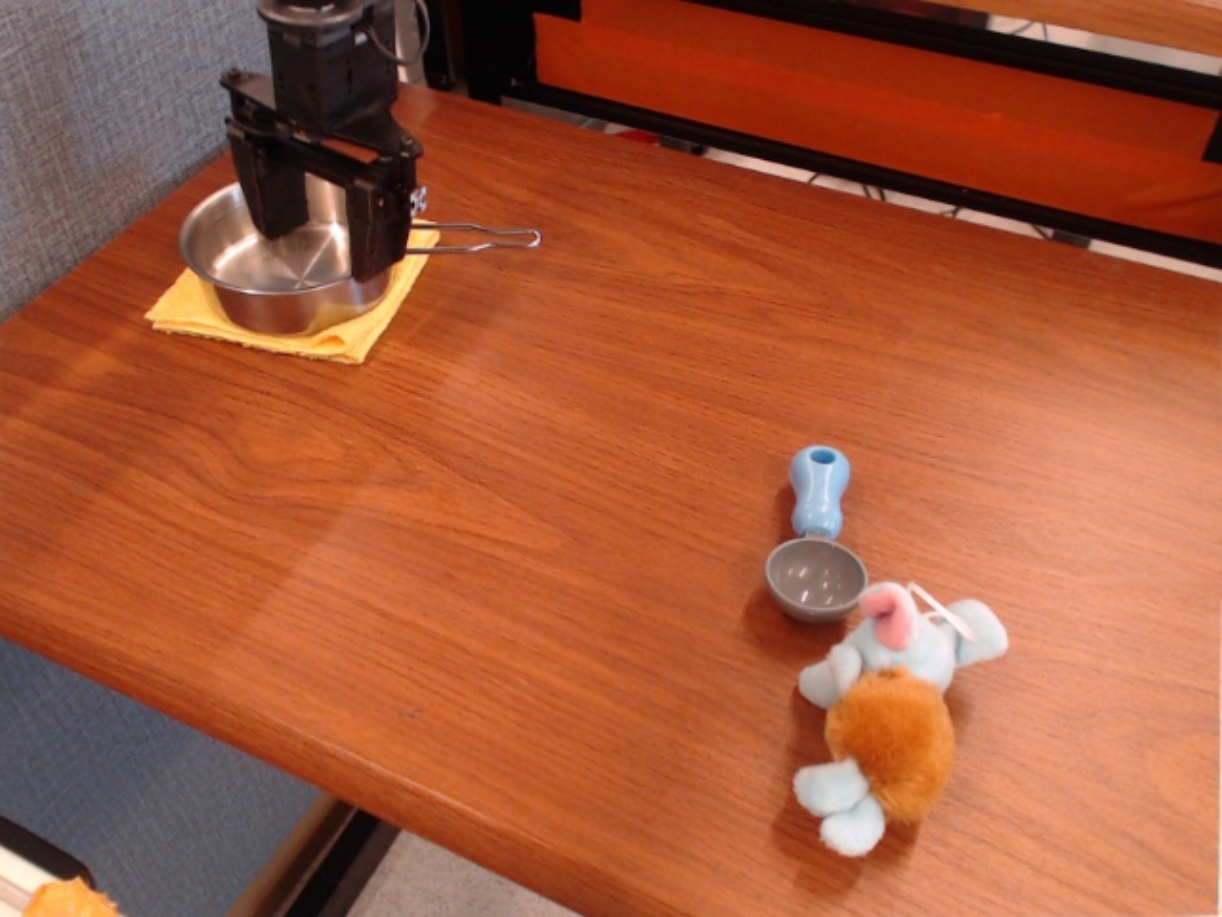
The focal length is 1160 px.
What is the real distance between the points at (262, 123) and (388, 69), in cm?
6.0
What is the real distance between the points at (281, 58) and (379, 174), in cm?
5.6
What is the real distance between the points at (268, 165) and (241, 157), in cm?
1.1
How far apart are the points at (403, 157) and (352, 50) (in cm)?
4.6
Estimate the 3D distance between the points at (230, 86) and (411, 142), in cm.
8.7
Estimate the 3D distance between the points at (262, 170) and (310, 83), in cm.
6.0
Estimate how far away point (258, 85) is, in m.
0.49
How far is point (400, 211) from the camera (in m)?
0.48
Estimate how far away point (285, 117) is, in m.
0.47
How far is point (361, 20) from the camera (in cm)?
44.6
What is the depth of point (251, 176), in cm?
49.7
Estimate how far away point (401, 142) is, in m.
0.46
